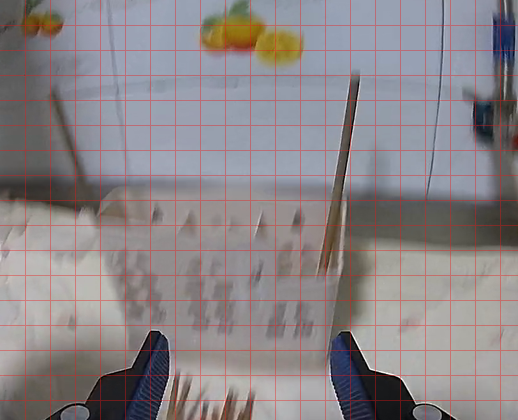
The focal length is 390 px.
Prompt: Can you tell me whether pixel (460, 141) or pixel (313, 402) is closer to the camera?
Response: Pixel (313, 402).

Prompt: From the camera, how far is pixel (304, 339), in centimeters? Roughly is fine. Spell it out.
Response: Thirty centimetres.

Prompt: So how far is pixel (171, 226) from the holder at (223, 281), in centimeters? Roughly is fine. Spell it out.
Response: Eight centimetres.

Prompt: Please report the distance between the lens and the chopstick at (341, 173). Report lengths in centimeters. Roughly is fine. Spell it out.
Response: Thirty centimetres.

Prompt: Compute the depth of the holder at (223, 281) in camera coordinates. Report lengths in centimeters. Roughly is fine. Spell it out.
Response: Twenty-eight centimetres.

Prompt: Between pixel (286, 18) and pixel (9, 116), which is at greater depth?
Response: Pixel (9, 116).

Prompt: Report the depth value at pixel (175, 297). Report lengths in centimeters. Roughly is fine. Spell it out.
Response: Thirty centimetres.

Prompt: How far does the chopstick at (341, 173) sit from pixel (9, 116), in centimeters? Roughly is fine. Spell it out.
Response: Forty-two centimetres.

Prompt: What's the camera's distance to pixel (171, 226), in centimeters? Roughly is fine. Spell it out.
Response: Thirty-four centimetres.

